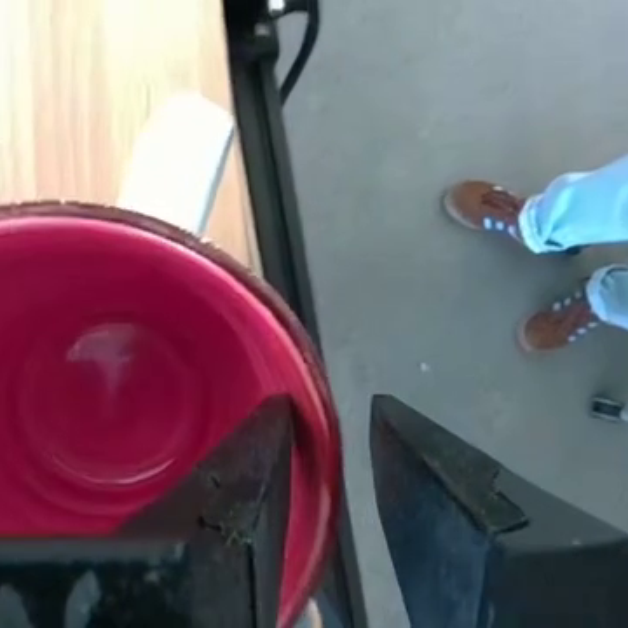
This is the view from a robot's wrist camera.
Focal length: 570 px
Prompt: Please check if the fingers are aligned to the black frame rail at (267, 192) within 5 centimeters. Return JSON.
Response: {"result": true}

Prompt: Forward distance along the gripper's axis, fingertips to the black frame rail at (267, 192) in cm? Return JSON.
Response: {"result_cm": 13.5}

